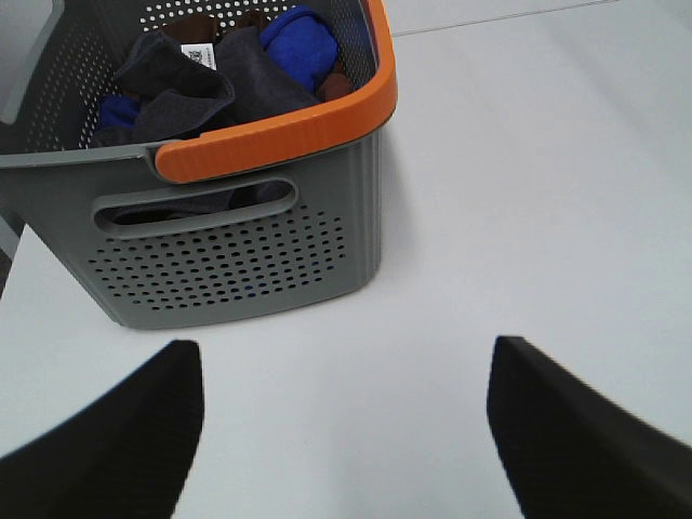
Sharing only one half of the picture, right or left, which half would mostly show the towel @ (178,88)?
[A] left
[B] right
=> [A] left
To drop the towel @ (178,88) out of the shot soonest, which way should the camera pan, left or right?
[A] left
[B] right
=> [B] right
